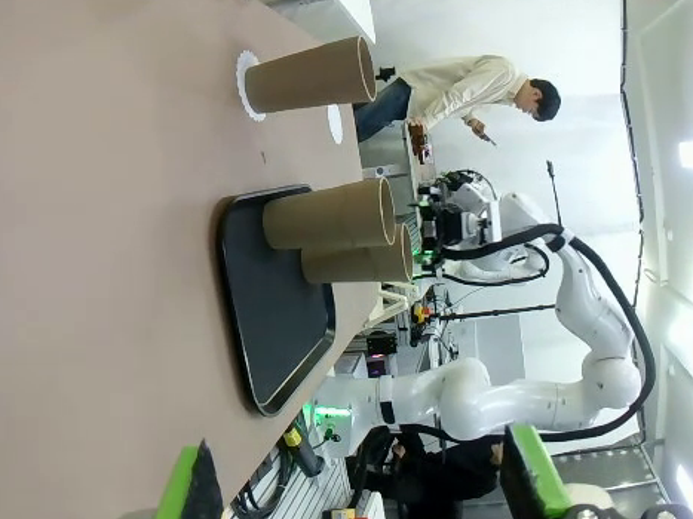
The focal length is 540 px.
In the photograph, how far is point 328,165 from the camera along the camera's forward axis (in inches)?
39.41

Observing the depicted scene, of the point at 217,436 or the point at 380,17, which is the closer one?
the point at 217,436

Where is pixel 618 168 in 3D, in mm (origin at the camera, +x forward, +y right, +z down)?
(3260, 1810, -611)

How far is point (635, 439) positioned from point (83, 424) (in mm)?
4590

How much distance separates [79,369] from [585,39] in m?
3.321

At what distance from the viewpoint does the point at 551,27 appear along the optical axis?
9.369 ft

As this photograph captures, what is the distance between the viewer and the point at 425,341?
274.4 centimetres

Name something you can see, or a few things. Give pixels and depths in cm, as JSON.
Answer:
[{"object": "tray", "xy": [275, 303], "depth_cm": 69.5}]

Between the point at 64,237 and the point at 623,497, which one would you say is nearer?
the point at 64,237

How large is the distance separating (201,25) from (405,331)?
2.193 metres

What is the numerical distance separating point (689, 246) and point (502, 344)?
5.655 feet

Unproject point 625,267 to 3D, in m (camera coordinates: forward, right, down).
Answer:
(3.493, 1.982, 0.061)

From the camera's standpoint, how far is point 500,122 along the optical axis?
319.3 cm

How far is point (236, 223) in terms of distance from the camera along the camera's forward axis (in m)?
0.614

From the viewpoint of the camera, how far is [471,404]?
3.449 ft

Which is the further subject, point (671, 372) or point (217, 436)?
point (671, 372)

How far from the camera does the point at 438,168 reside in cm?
332.3

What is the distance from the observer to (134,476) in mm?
384
